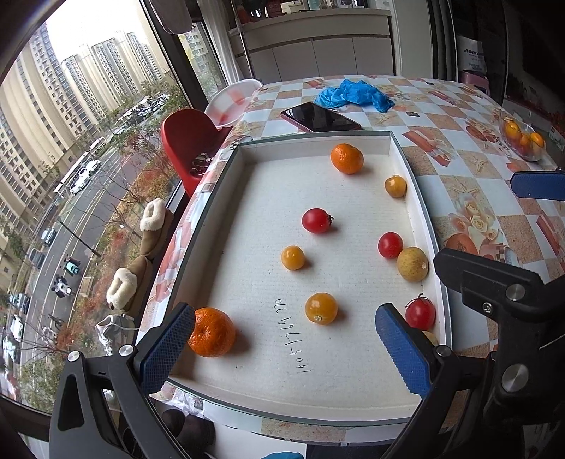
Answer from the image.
point (304, 222) range from camera: 19 cm.
point (251, 235) camera range: 22 cm.
excess range of point (349, 99) relative to point (259, 420): 23 cm.
